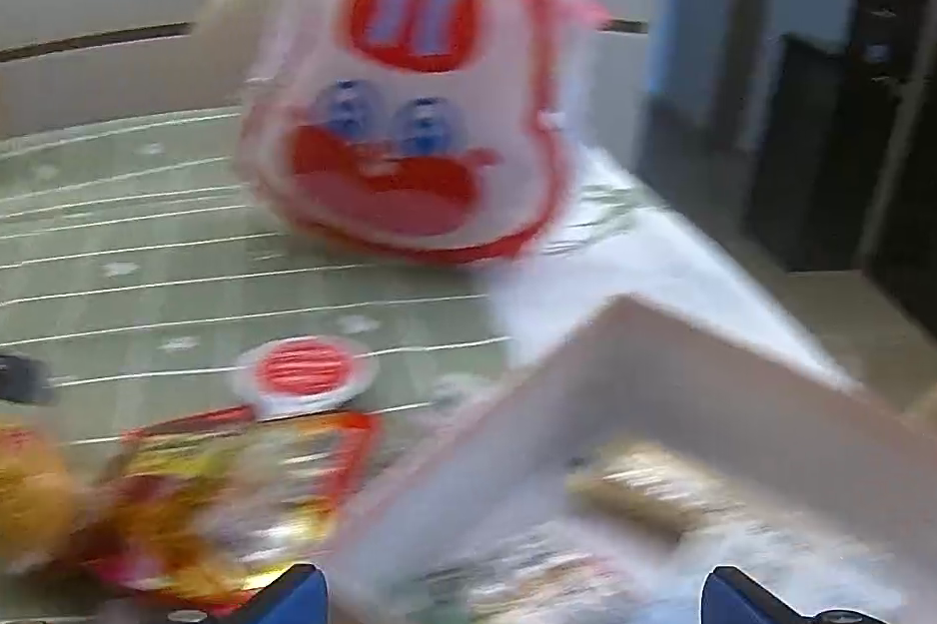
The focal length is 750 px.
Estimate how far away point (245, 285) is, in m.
0.42
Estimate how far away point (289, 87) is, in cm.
39.8
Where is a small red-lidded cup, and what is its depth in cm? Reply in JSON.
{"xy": [301, 371], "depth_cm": 34.0}
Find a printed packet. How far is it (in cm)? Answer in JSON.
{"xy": [531, 596], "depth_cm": 26.5}
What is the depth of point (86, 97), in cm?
111.5
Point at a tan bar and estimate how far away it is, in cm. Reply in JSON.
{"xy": [651, 491], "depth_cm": 29.5}
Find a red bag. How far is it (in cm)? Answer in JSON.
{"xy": [241, 506], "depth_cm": 24.3}
